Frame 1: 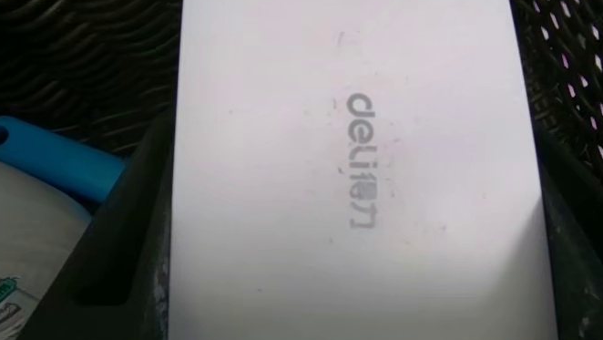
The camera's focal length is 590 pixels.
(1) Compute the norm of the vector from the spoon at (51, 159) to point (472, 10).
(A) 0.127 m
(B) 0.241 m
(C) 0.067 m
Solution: (A) 0.127 m
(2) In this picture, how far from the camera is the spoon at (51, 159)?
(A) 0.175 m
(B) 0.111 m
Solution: (A) 0.175 m
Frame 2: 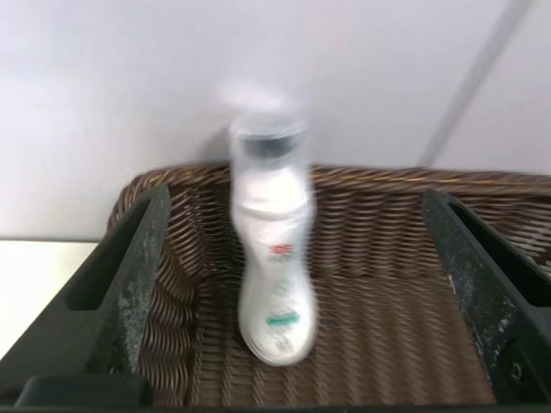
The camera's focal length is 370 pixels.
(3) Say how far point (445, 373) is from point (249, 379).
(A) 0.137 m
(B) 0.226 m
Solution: (A) 0.137 m
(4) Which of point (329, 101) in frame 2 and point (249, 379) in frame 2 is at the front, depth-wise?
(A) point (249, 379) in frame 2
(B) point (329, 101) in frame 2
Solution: (B) point (329, 101) in frame 2
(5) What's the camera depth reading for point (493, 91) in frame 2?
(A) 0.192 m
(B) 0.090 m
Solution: (A) 0.192 m
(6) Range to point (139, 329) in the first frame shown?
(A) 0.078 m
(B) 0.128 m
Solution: (A) 0.078 m
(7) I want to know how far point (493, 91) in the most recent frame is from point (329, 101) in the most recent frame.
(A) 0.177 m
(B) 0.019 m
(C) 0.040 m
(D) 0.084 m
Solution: (D) 0.084 m
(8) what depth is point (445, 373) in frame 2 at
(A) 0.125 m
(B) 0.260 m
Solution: (B) 0.260 m
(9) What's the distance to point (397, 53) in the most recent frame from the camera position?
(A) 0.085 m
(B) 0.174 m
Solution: (B) 0.174 m
